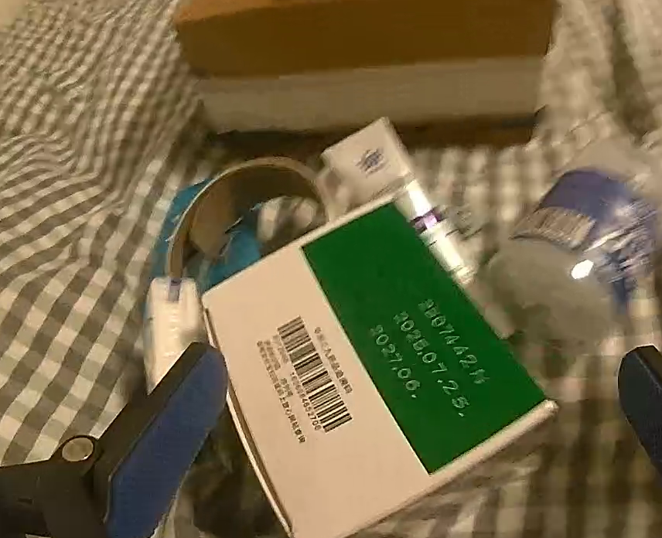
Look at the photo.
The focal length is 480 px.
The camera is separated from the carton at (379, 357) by 12.5cm.
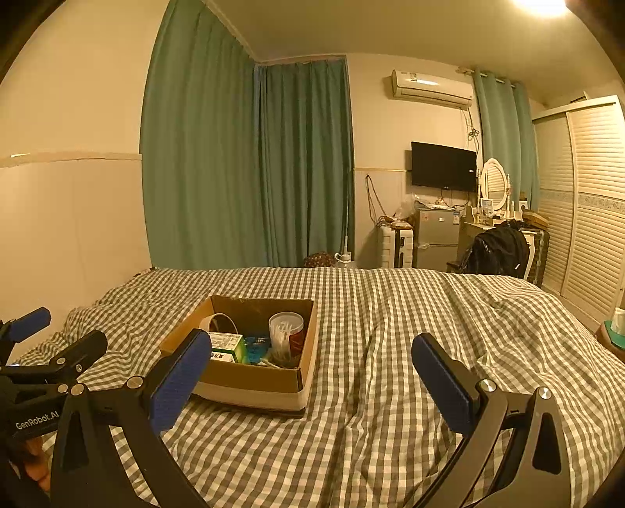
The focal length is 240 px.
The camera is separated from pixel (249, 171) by 208.3cm.
